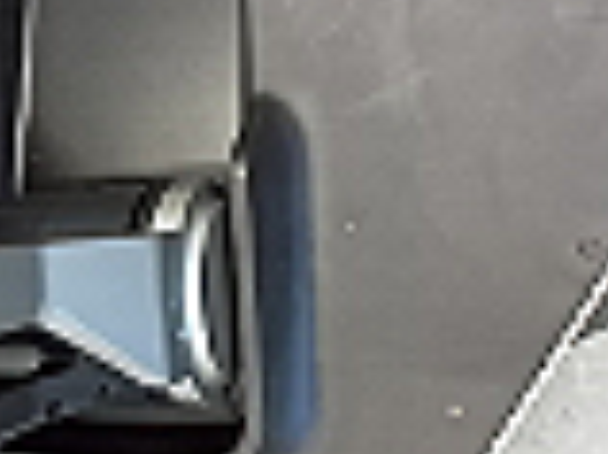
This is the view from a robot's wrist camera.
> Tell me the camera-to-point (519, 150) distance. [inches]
14.8
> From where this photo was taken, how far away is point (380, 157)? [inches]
15.4
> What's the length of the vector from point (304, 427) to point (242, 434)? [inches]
1.4
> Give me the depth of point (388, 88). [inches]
15.5
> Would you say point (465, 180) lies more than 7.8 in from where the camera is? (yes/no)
yes
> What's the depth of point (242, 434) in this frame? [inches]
14.9
